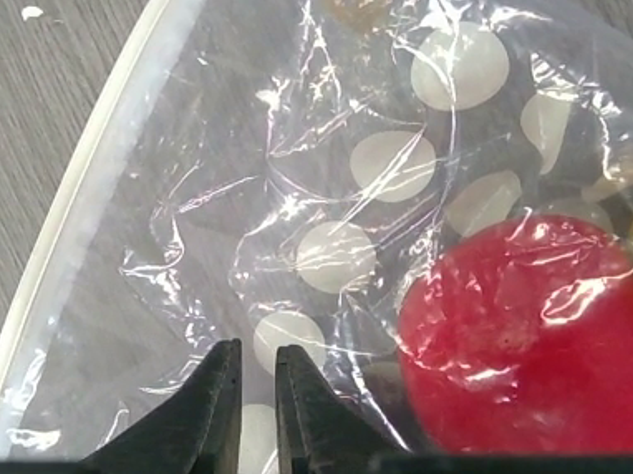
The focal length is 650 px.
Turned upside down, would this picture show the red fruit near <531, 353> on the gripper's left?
yes
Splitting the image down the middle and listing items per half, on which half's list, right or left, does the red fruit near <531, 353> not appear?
left
